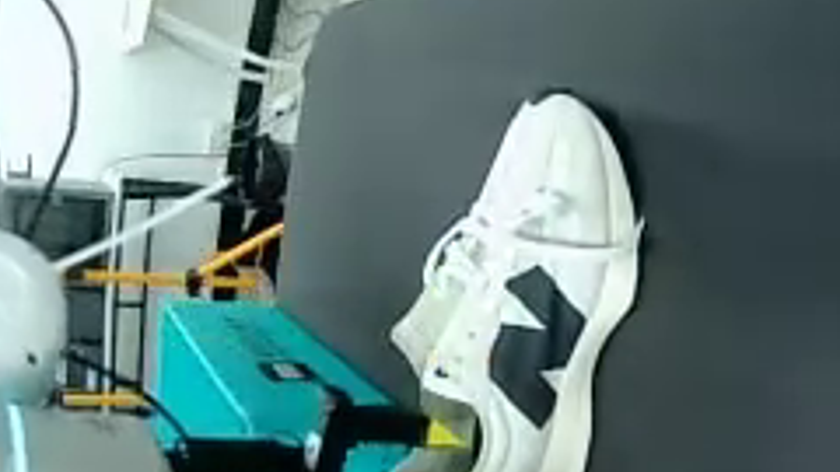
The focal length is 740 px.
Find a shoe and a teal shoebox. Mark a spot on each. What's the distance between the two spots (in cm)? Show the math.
Shoe: at (530, 277), depth ≈ 45.9 cm
Teal shoebox: at (250, 372), depth ≈ 69.5 cm
Difference in the image plane ≈ 28.5 cm
Depth difference = 69.5 - 45.9 = 23.6 cm
Total distance = √(difference in the image plane² + depth difference²) = √(28.5² + 23.6²) = 37.0 cm
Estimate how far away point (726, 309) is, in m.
0.408
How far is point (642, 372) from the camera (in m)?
0.455
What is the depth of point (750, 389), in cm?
39.1
